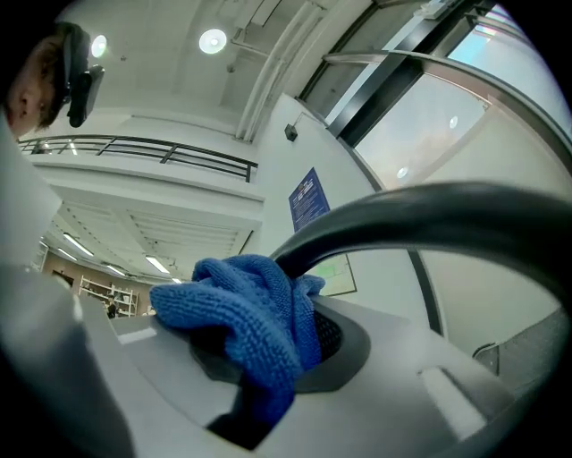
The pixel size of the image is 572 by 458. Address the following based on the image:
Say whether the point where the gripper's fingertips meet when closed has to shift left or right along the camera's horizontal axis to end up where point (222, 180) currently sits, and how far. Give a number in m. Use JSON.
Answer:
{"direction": "left", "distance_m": 0.697}

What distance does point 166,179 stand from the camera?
1.058 metres

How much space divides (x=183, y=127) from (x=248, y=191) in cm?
244.9

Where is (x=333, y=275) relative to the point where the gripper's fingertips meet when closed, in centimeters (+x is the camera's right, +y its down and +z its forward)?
(19.6, 13.4, 39.8)

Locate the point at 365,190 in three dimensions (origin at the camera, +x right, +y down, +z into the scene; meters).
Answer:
(0.357, -0.166, 0.541)

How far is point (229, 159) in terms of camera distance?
195.6 centimetres

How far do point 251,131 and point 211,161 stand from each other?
4.380ft

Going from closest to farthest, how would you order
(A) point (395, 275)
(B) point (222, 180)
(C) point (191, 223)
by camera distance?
(A) point (395, 275) → (B) point (222, 180) → (C) point (191, 223)

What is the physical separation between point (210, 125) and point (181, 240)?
247.1 cm

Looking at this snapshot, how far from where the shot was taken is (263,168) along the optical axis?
177.3 cm

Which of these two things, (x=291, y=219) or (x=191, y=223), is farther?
(x=191, y=223)

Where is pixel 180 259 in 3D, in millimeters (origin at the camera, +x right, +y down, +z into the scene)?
(-2476, 741, 2623)

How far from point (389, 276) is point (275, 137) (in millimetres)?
1797

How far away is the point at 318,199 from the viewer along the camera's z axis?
652 mm

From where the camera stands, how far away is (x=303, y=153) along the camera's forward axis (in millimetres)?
855

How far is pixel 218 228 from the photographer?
6.274ft

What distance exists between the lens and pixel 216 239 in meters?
2.143

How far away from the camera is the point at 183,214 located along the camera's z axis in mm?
1170

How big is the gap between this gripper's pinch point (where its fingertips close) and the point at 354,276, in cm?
42.0

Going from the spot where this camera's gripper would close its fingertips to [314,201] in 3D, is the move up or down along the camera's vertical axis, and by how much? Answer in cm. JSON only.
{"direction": "up", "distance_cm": 19.0}

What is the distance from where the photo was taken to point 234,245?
2303 millimetres

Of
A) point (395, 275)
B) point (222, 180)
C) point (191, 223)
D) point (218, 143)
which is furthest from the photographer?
point (218, 143)

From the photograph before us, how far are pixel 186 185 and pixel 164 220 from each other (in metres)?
0.856

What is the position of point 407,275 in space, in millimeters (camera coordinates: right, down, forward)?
(410, 161, 348)

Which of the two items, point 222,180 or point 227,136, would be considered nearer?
point 222,180

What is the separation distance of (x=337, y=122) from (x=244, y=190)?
111.8 cm
